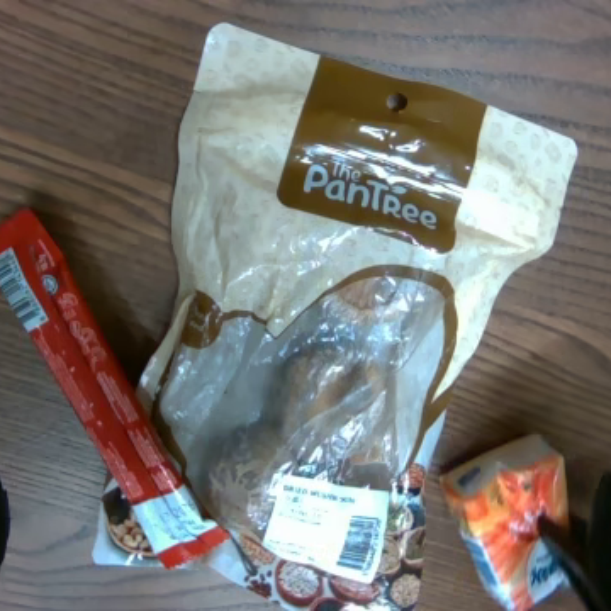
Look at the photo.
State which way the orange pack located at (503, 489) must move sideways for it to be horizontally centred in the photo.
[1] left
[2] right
1
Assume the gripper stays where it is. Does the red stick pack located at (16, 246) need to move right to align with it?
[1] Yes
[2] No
1
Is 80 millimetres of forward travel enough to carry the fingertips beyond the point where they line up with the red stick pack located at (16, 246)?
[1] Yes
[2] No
2
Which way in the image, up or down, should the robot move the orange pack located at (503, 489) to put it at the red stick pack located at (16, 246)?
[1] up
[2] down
1
